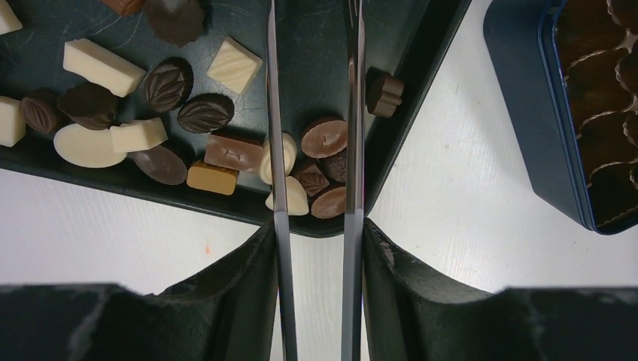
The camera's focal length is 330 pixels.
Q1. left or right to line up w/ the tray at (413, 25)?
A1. right

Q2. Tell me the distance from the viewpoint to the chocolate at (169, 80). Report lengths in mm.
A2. 192 millimeters

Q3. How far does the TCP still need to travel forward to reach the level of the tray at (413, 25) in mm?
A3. 129 millimeters

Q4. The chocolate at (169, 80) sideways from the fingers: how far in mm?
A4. left by 89 millimeters

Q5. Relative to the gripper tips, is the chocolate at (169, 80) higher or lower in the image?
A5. higher

